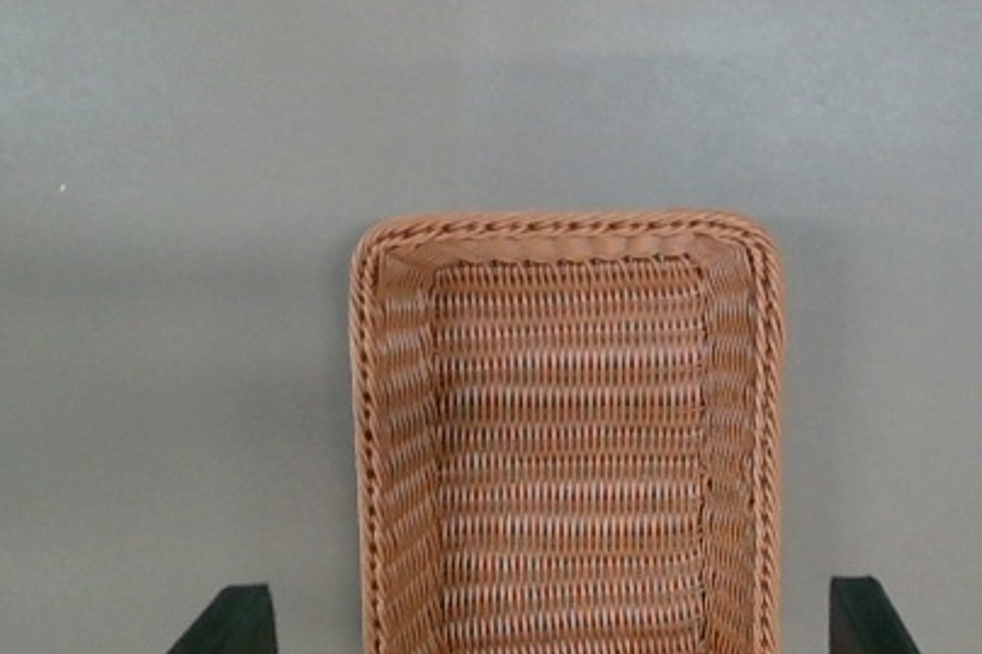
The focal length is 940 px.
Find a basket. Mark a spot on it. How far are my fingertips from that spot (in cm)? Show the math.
Where the fingertips would meet: pixel (554, 596), depth ~ 16.4 cm
Basket: pixel (569, 378), depth ~ 58.7 cm
Forward = object depth - fingertip depth = 58.7 - 16.4 = 42.3 cm
Right of the fingertips ~ -1.8 cm
Down from the fingertips ~ 1.7 cm
Straight-line distance = sqrt(forward**2 + right**2 + down**2) = sqrt(42.3**2 + (-1.8)**2 + 1.7**2) = 42.4 cm
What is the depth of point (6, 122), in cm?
57.5
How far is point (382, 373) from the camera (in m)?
0.547
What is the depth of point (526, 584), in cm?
60.0
